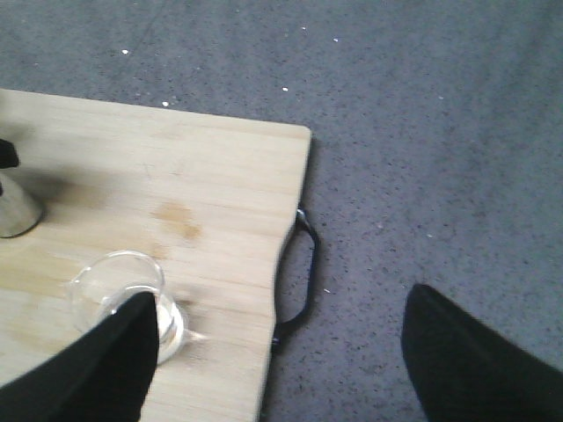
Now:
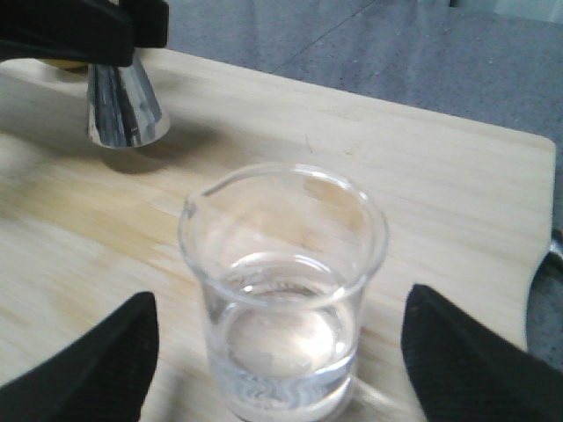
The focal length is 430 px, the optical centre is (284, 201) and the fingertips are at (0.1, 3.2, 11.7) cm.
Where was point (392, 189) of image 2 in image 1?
[207, 199]
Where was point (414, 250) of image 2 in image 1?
[219, 243]
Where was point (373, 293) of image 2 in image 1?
[196, 278]
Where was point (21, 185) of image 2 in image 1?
out of view
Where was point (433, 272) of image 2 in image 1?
[229, 255]
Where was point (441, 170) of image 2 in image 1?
[237, 175]
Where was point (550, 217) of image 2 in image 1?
[298, 197]
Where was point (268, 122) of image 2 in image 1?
[114, 157]
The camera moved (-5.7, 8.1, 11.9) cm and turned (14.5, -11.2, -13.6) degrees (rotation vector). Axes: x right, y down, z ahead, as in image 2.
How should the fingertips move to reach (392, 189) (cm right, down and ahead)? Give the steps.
In image 1: (207, 199)
Lens distortion: small
Without the rotation = (207, 199) rotated by (-14.5, 11.2, 13.6) degrees = (280, 300)
Disparity in x = 280 - 392 = -112 px
Pixels from centre = 280 - 284 = -4 px
Depth = (focal length * move right - pixels from centre * move ahead) / disparity = (430 * (-5.7) - (-4) * 11.9) / (-112) = (-2451 - (-47.6)) / (-112) = -2403.4 / (-112) = 21.5 cm
Right of the camera = (x - centre x) * depth / focal length = (392 - 284) * 21.5 / 430 = 5.4 cm
Down from the camera = (y - centre y) * depth / focal length = (189 - 201) * 21.5 / 430 = -0.6 cm
From the fingertips = (right, down, depth) - fingertips = (5.4, -0.6, 21.5) - (0.1, 3.2, 11.7) = (5.3, -3.8, 9.8) cm
Would closing now pinch that exact spot? no
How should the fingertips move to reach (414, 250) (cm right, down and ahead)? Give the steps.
In image 1: (219, 243)
Lens distortion: small
Without the rotation = (219, 243) rotated by (-14.5, 11.2, 13.6) degrees = (280, 349)
Disparity in x = 280 - 414 = -134 px
Pixels from centre = 280 - 284 = -4 px
Depth = (focal length * move right - pixels from centre * move ahead) / disparity = (430 * (-5.7) - (-4) * 11.9) / (-134) = (-2451 - (-47.6)) / (-134) = -2403.4 / (-134) = 17.9 cm
Right of the camera = (x - centre x) * depth / focal length = (414 - 284) * 17.9 / 430 = 5.4 cm
Down from the camera = (y - centre y) * depth / focal length = (250 - 201) * 17.9 / 430 = 2.0 cm
From the fingertips = (right, down, depth) - fingertips = (5.4, 2.0, 17.9) - (0.1, 3.2, 11.7) = (5.3, -1.2, 6.2) cm
Would closing now pinch that exact spot? no
